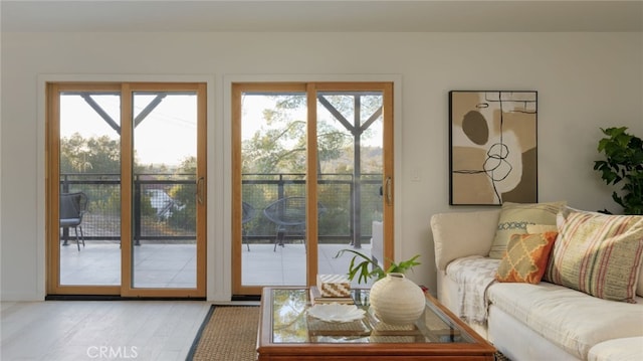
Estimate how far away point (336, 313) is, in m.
1.973
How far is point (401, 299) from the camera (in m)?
1.872
